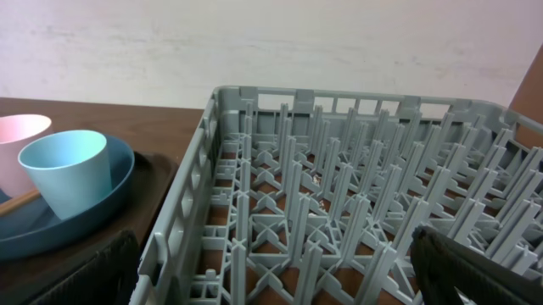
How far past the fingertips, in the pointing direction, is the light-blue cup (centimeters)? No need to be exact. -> 16
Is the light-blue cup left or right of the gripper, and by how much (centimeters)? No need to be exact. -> left 19
